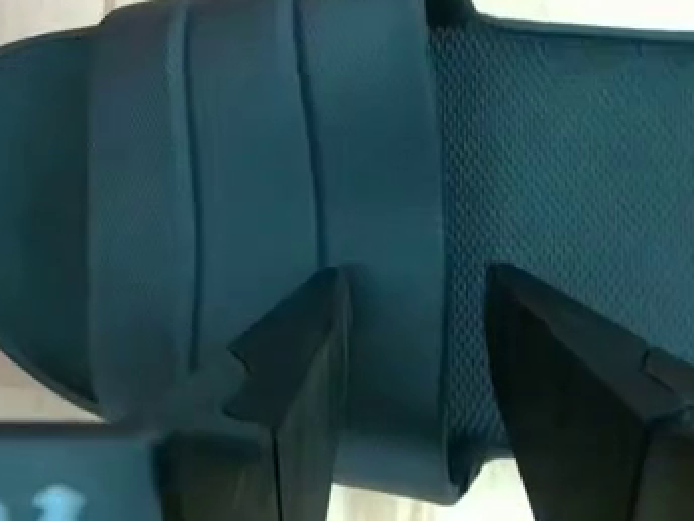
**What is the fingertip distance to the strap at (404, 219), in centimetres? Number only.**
1.5

